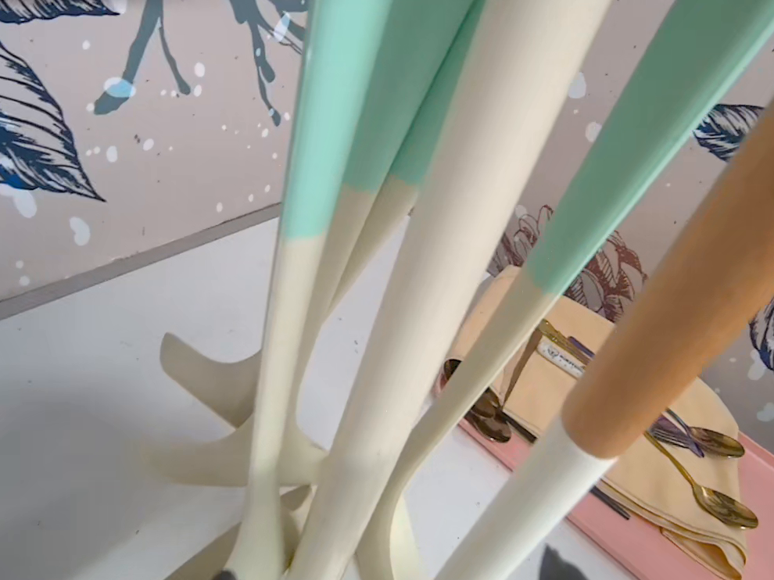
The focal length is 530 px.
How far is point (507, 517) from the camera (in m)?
0.127
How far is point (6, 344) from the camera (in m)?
0.418
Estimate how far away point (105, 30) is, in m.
0.447
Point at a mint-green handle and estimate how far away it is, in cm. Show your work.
Location: (721, 39)
Opposite edges: (666, 16), (743, 69)
Size in the image = sqrt((743 - 666)**2 + (69 - 16)**2) = 93 px
Physical size ~ 1.7 cm
Distance = focal length * physical size / size in the image = 530 * 1.7 / 93 = 9.7 cm
